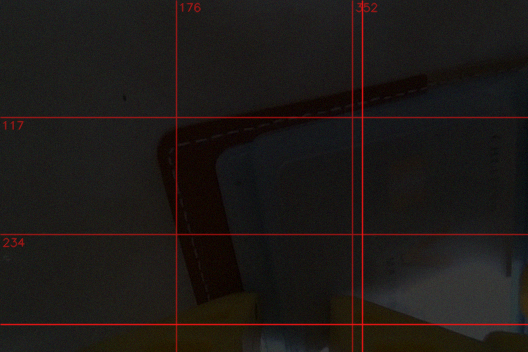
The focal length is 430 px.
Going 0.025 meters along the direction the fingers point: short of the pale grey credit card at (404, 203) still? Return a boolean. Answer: false
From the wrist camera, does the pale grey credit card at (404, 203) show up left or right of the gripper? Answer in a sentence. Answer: Measured against the claw, the pale grey credit card at (404, 203) lies right.
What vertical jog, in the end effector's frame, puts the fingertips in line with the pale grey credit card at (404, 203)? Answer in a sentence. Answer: Looking through the wrist camera, the vertical separation between the gripper's forward line and the pale grey credit card at (404, 203) is 0.021 meters up.
